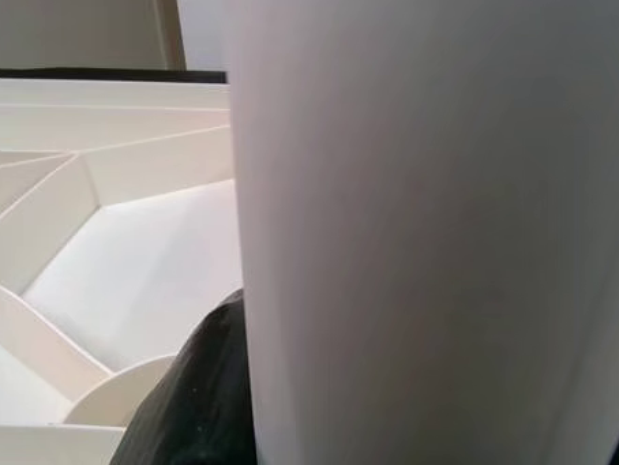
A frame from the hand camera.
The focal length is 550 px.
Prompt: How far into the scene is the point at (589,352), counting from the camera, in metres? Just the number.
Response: 0.054

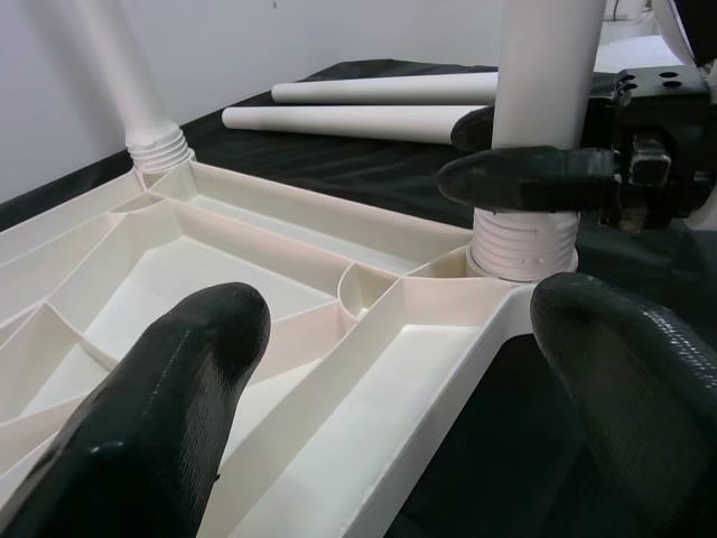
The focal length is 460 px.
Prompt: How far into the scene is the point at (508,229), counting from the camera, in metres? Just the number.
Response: 0.212

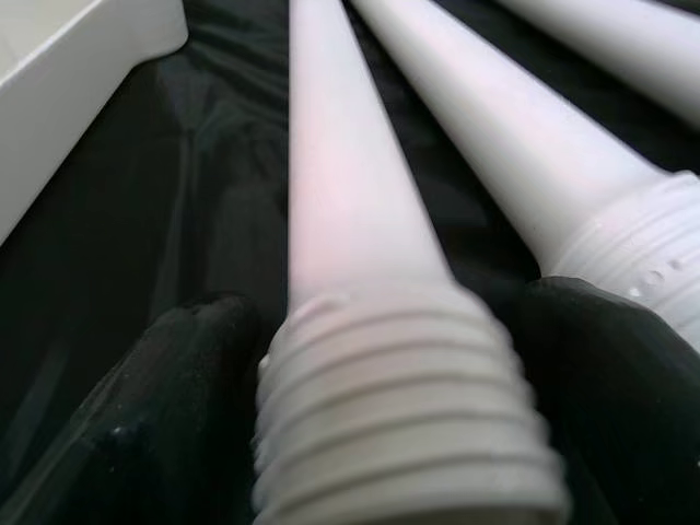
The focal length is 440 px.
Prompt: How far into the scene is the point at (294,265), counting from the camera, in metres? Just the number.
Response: 0.094

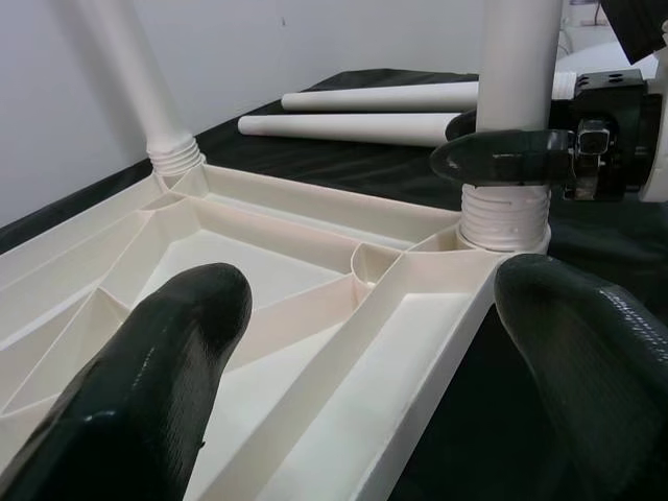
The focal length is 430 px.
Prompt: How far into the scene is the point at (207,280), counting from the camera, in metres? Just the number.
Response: 0.088

